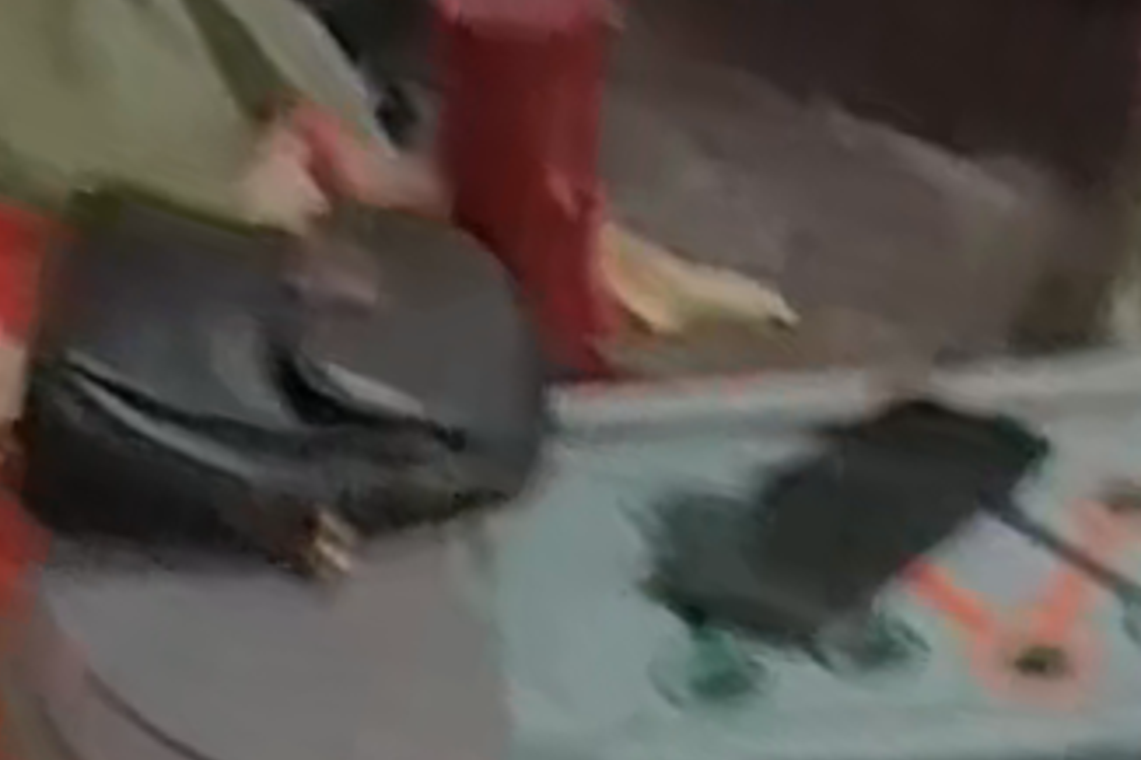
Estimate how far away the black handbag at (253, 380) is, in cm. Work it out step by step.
Opposite edges: (24, 380), (549, 380)
Real size across the line of sight ≈ 18.3 cm
Size in pixels = 549 − 24 = 525 px
Focal length ≈ 2480 px
Distance from the camera = focal length × real size ÷ size in pixels = 2480 × 18.3 ÷ 525 = 86.4 cm
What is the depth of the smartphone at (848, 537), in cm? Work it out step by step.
Opposite edges: (669, 606), (1040, 434)
Real size across the line of sight ≈ 14.9 cm
Size in pixels = √((1040 − 669)² + (606 − 434)²) = 409 px
Distance from the camera = focal length × real size ÷ size in pixels = 2480 × 14.9 ÷ 409 = 90.3 cm
